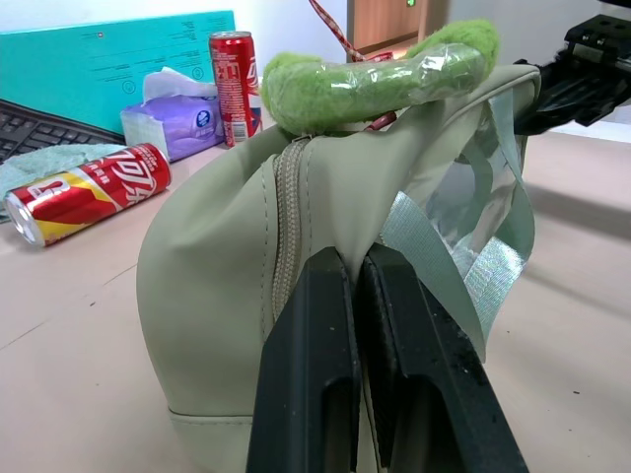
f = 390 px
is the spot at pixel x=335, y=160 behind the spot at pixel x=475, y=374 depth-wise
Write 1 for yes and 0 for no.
1
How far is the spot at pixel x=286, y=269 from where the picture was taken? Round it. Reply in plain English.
The z-distance from the camera to the spot at pixel x=286, y=269 is 4 inches.
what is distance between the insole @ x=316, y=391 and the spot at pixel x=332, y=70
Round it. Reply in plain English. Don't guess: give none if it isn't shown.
none
